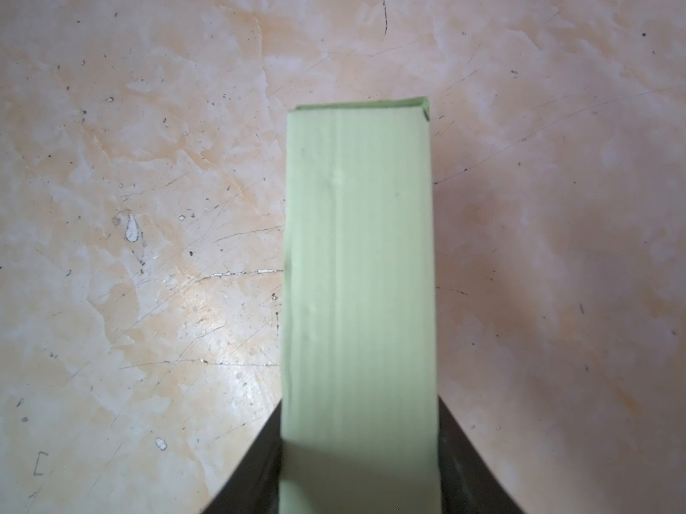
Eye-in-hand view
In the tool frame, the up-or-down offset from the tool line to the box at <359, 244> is 0.054 m up.
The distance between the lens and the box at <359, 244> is 0.078 m.
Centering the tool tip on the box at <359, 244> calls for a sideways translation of 0.002 m right.
